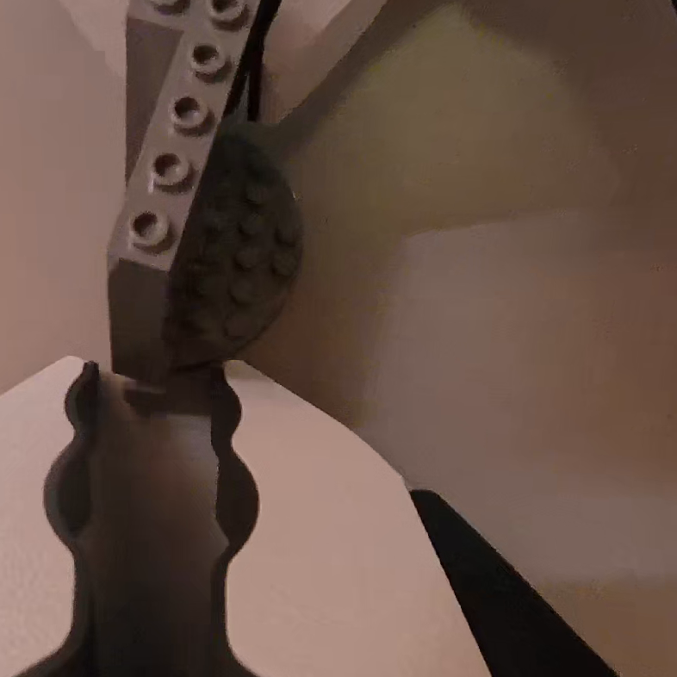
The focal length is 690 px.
Question: Quick one: depth of the spot at pixel (454,578)?
[a] 30 cm
[b] 8 cm
[c] 16 cm
[d] 4 cm
Answer: b

Question: is the spot at pixel (513,356) closer than 10 cm to the camera
[a] Yes
[b] No
Answer: b

Question: Camera-to-spot at pixel (338,98) range?
[a] 26 cm
[b] 18 cm
Answer: b

Question: How much distance separates the camera from the spot at pixel (182,574)?
[a] 20 cm
[b] 13 cm
Answer: b

Question: For this photo, is the spot at pixel (456,44) or the spot at pixel (391,498) closer to the camera?
[a] the spot at pixel (391,498)
[b] the spot at pixel (456,44)
Answer: a

Question: I'd like to know the distance between the spot at pixel (513,356) and the spot at pixel (456,44).
[a] 4 cm
[b] 8 cm
[c] 17 cm
[d] 2 cm
Answer: b

Question: Is the spot at pixel (453,567) out past 4 cm from the camera?
[a] No
[b] Yes
Answer: b

